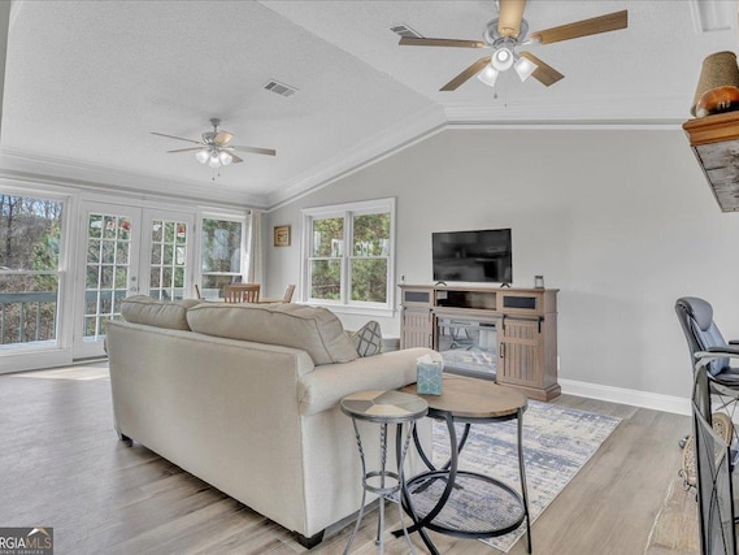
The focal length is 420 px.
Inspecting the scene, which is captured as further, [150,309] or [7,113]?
[7,113]

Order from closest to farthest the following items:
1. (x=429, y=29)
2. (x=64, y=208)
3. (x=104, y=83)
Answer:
(x=429, y=29)
(x=104, y=83)
(x=64, y=208)

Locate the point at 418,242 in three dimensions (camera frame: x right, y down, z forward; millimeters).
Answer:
(656, -460, 5529)

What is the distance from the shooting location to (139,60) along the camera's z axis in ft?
12.3

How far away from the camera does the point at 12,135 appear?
4.75 metres

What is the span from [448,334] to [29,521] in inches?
150

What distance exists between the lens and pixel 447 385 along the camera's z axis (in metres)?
2.07

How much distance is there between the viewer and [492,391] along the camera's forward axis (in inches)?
75.3

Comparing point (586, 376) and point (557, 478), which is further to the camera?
point (586, 376)

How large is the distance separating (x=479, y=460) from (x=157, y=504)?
185 centimetres

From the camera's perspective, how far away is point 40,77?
384 cm

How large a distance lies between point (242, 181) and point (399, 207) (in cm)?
276

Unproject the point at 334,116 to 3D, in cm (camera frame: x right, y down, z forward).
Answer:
(-42, -197, 518)

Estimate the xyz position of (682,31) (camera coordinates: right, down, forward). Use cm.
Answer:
(221, -173, 289)

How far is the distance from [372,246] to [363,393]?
4.44 m

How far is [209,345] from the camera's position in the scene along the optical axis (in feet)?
7.23

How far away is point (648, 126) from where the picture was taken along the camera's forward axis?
3.89 meters

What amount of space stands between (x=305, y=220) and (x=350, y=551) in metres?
5.75

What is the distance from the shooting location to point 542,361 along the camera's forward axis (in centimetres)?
400

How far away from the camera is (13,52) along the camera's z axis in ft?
11.5

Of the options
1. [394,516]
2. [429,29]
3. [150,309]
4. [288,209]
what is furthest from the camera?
[288,209]

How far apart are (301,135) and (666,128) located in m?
4.08

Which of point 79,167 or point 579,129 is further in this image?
point 79,167
